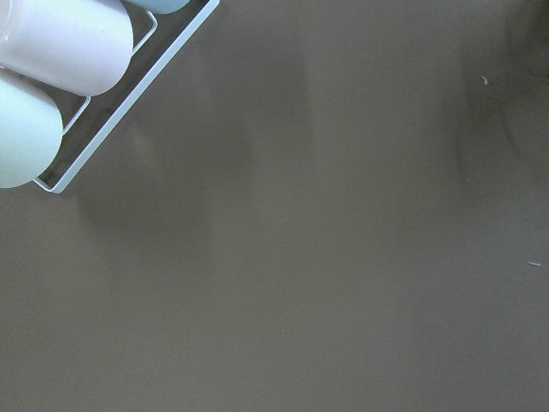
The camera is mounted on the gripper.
<question>what is the distance from camera to the surface at (445, 197) minus the distance to the surface at (23, 68)</question>
<answer>~11.8 centimetres.</answer>
<question>Estimate the camera's range to the surface at (468, 163).</question>
<answer>~38.1 centimetres.</answer>
<question>Assess if the surface at (113, 33) is at a larger distance from the camera than the surface at (63, 263). (yes/no)</question>
<answer>No.</answer>
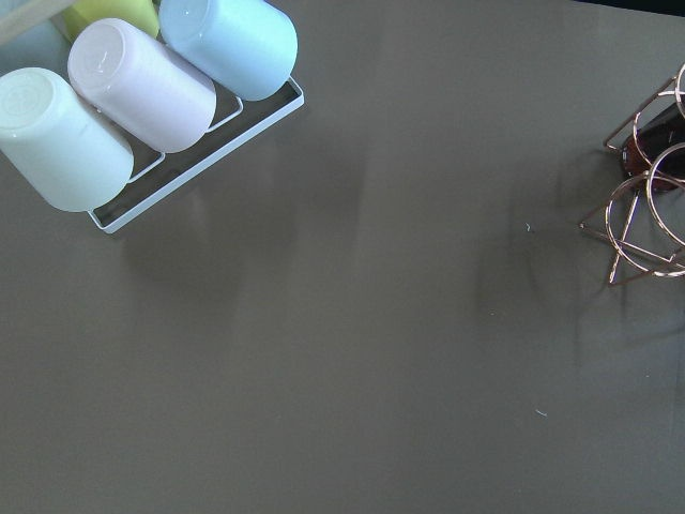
<question>Estimate the camera's range to the surface at (109, 208).</question>
<answer>~46.8 centimetres.</answer>
<question>Assess if the surface at (640, 298) is at a larger distance from the camera than the surface at (3, 30). (yes/no)</question>
<answer>Yes.</answer>
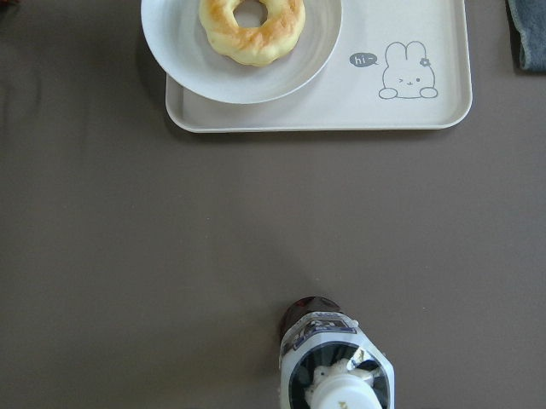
<question>Estimate the camera's range to the surface at (467, 248).</question>
<answer>~38.4 centimetres.</answer>
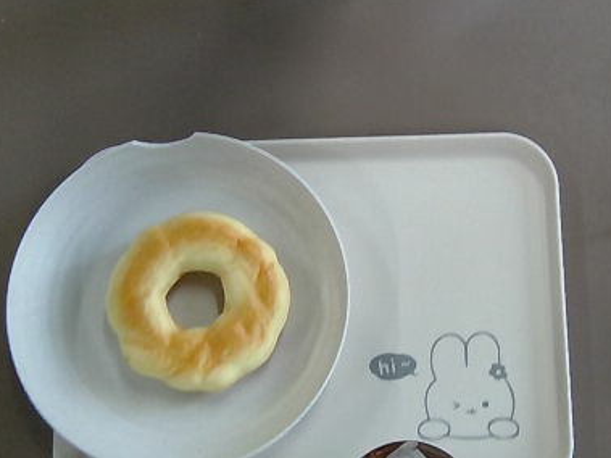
<question>Estimate the camera's range to the surface at (463, 118).</question>
<answer>~48.1 centimetres.</answer>
